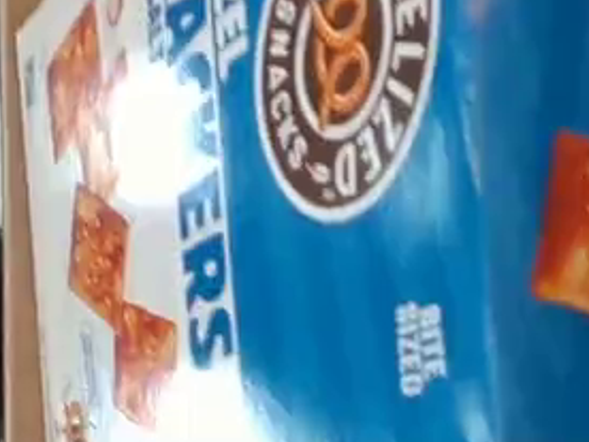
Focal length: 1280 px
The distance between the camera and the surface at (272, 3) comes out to 236 mm.
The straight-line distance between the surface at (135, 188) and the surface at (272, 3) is 69 mm.
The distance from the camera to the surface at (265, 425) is 229 mm.
